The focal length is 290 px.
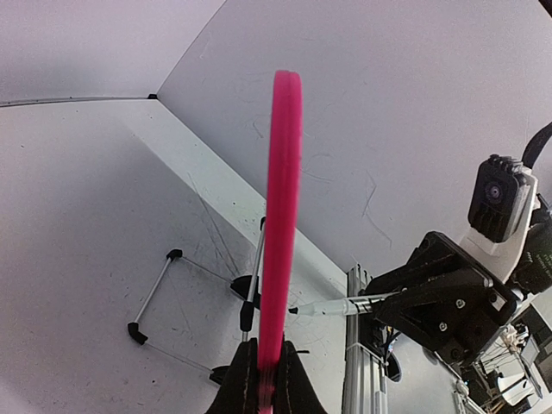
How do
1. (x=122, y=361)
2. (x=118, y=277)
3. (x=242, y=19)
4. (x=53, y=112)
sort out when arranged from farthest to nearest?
(x=242, y=19) → (x=53, y=112) → (x=118, y=277) → (x=122, y=361)

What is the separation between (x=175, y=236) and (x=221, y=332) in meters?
0.155

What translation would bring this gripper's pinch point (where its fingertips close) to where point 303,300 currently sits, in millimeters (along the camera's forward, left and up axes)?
(431, -64, -132)

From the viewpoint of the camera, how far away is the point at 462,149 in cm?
60.4

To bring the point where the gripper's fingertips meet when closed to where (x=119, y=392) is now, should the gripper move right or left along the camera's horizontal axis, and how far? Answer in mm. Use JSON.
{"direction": "left", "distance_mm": 135}

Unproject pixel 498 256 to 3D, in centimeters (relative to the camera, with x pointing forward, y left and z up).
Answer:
(16.9, -17.0, -4.1)

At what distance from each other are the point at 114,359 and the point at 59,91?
511 millimetres

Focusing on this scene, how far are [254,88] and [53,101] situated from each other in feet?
1.574

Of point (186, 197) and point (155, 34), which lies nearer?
point (186, 197)

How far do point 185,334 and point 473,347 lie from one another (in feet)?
0.944

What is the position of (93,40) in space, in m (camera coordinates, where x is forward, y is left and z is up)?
(0.440, 0.338, 0.310)

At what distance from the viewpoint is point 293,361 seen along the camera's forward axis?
7.6cm

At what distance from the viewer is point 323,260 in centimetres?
71.9

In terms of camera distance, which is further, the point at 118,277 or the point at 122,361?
the point at 118,277

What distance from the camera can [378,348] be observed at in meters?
0.529

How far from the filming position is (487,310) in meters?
0.159

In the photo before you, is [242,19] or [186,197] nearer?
[186,197]

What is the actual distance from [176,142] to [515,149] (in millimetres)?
842

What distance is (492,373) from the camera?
1.766 metres

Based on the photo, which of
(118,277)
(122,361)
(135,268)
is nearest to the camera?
(122,361)

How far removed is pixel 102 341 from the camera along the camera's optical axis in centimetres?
22.9

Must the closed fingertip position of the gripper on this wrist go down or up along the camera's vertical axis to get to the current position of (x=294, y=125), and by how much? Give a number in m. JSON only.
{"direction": "up", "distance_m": 0.068}

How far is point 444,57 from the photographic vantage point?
561 mm

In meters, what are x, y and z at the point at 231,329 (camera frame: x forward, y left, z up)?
(0.358, 0.048, -0.167)

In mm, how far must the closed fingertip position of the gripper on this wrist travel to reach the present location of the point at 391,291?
110

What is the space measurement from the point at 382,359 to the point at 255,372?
1.874 feet

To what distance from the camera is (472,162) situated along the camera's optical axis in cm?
60.4
